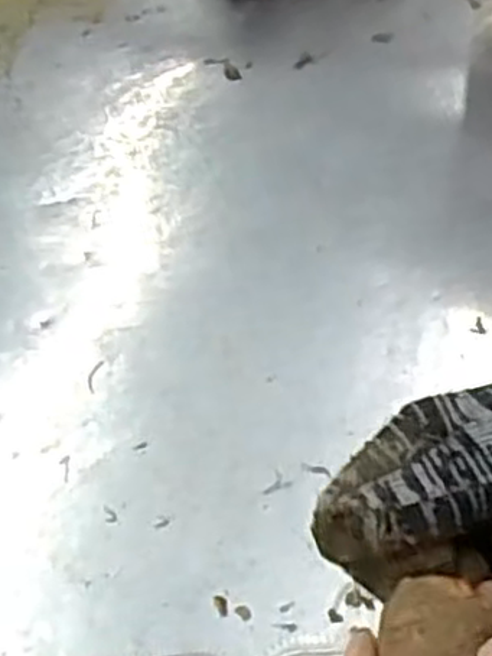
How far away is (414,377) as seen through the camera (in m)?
0.492

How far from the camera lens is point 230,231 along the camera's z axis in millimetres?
563

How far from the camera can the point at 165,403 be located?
50.9 cm

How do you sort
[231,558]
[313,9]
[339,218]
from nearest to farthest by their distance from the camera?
[231,558]
[339,218]
[313,9]

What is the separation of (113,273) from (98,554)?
0.540 feet

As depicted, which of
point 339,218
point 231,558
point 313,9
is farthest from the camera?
point 313,9

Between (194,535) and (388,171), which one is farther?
(388,171)

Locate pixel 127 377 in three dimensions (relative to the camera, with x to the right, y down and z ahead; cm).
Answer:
(-6.3, 2.6, 52.0)

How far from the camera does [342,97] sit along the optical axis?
607mm

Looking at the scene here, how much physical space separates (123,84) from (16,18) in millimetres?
126

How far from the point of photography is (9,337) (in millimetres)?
552

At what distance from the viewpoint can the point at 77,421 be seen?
1.681ft

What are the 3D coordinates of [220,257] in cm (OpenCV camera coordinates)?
(-1.5, -4.2, 55.3)

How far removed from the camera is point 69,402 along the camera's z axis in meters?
0.518

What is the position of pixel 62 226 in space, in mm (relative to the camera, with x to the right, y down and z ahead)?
(-112, -64, 586)

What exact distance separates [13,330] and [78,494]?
0.114 m

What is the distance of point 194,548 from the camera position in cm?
46.3

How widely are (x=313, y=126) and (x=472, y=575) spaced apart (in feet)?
1.224

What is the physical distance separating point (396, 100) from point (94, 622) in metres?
0.363

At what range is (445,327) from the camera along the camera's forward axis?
49.9 centimetres

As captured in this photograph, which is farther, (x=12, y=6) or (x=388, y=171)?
(x=12, y=6)

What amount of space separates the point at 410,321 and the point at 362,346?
0.097ft

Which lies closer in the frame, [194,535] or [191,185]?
[194,535]
